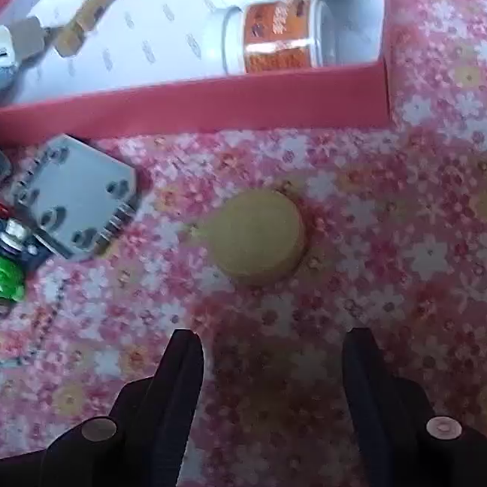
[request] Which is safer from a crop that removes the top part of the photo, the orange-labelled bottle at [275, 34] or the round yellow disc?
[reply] the round yellow disc
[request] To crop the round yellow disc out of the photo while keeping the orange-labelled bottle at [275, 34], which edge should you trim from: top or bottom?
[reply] bottom
